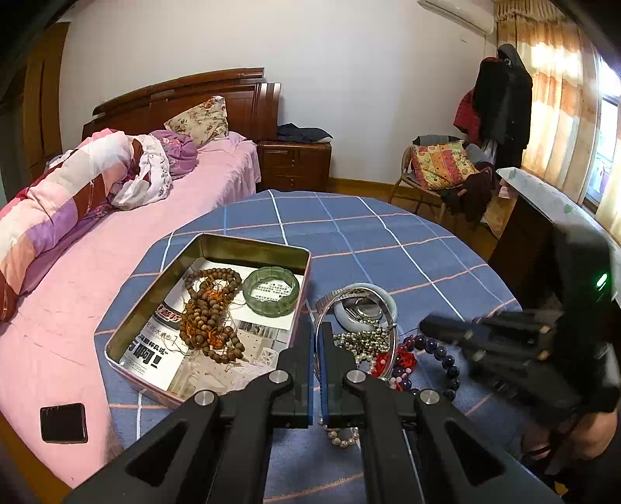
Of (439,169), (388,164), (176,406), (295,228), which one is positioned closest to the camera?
(176,406)

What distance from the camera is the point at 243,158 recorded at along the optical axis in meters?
1.267

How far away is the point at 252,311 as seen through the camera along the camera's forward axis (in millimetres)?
251

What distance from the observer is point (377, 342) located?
224 millimetres

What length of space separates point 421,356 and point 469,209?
130.2 centimetres

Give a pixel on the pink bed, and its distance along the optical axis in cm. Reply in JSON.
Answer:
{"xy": [127, 247], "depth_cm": 53.8}

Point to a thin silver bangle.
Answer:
[392, 341]

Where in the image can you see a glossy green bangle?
(271, 290)

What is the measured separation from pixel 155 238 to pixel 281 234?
468 mm

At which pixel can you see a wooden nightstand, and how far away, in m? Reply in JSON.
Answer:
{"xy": [295, 165], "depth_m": 1.633}

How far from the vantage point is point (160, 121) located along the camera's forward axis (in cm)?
136.2

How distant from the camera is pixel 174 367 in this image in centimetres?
18.1

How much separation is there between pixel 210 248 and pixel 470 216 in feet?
4.679

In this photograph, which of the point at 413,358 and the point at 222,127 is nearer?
the point at 413,358

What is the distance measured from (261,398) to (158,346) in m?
0.188

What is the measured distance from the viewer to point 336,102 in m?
1.671

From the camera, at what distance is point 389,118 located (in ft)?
5.785

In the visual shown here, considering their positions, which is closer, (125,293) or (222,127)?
(125,293)

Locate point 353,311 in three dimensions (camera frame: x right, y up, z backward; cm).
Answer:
(4.5, -4.8, -25.7)

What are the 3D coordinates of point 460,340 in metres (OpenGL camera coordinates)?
(0.107, -0.053, -0.144)

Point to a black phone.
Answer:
(64, 422)

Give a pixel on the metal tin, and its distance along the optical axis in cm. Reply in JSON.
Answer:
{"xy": [116, 341], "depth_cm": 14.8}

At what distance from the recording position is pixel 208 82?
131.9cm
